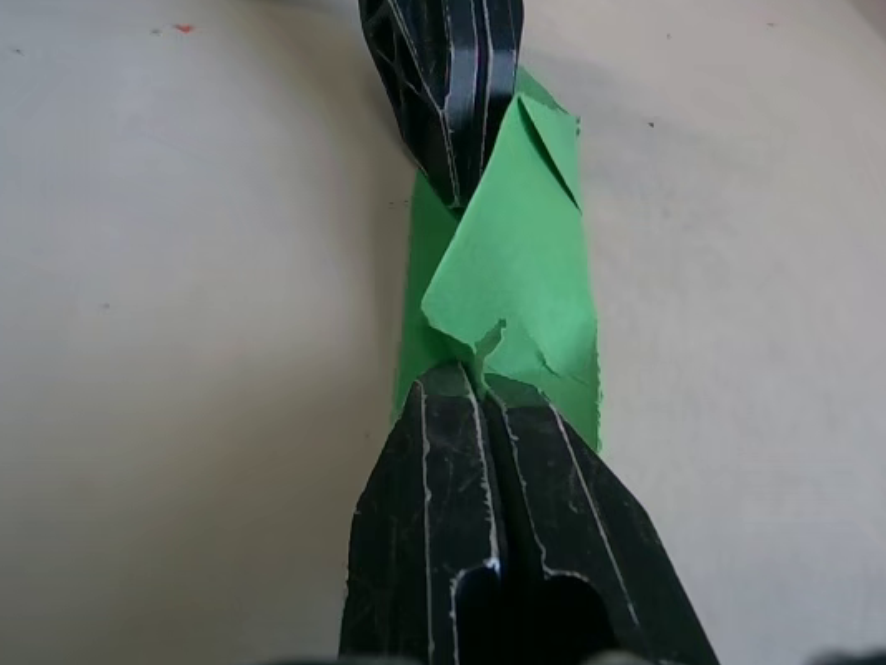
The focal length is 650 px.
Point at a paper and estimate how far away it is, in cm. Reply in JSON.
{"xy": [500, 299], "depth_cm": 11.0}
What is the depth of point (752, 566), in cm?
11.0
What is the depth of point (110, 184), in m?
0.116
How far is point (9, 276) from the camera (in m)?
0.102
